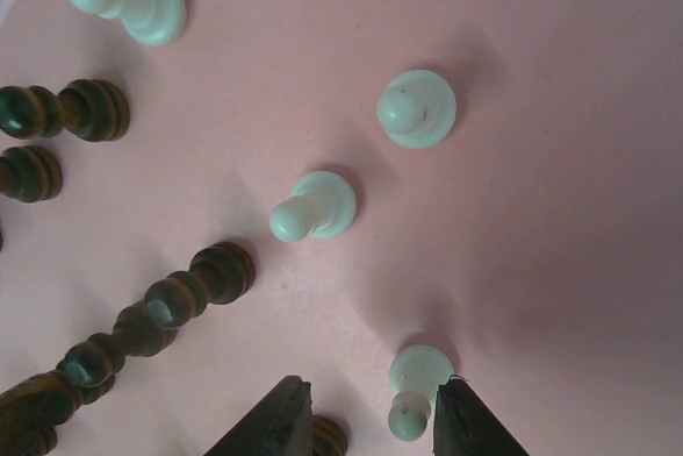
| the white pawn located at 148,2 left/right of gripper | left |
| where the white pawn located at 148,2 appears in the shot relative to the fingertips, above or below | above |
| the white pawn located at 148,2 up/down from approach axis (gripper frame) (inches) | up by 3.0 |
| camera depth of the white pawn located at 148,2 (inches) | 3.9 |
